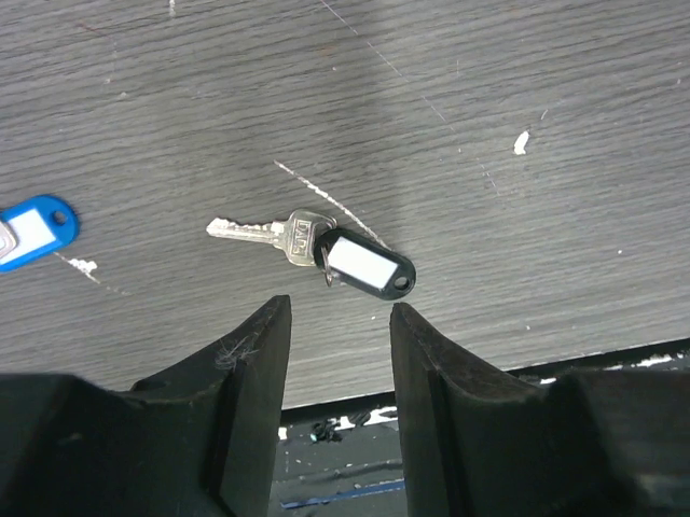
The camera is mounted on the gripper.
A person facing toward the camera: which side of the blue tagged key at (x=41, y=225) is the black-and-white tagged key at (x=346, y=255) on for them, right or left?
left
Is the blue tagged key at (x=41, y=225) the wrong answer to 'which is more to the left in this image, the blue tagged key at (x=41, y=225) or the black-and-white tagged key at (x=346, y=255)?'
no
